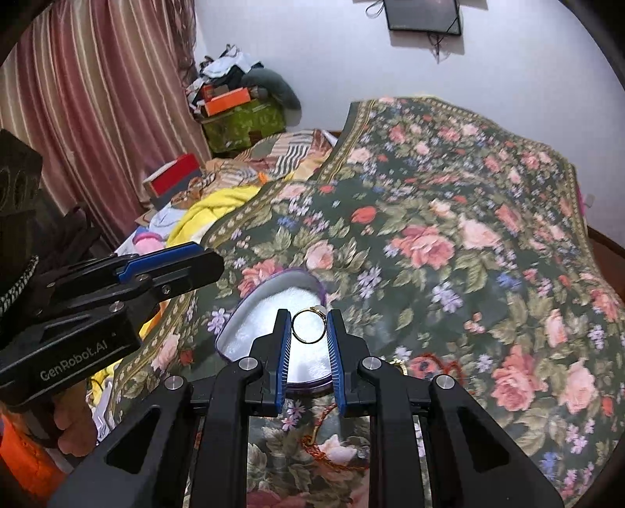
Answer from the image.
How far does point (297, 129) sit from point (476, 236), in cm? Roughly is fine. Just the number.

176

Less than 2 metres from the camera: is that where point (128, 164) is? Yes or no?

yes

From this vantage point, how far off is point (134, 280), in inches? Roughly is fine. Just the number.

4

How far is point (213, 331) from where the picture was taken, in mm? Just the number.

214

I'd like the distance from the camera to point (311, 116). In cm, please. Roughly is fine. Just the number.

152

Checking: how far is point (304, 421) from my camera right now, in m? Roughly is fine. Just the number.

0.15

